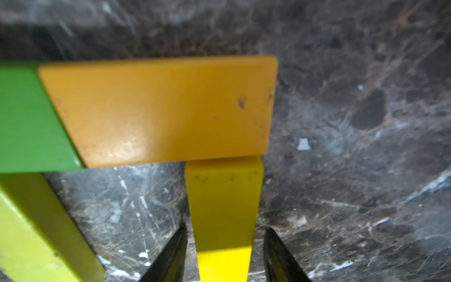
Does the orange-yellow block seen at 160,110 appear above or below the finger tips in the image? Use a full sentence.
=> In the image, the orange-yellow block seen at 160,110 is above the finger tips.
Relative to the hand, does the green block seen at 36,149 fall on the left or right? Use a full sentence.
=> To bring the tool in line with the green block seen at 36,149, nudge it left.
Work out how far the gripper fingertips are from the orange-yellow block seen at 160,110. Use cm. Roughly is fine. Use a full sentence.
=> The gap between the jaw tips and the orange-yellow block seen at 160,110 is about 8 cm.
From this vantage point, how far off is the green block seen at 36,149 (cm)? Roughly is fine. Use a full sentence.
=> The distance from the camera to the green block seen at 36,149 comes out to 5 cm.
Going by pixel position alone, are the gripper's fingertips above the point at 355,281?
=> Yes.
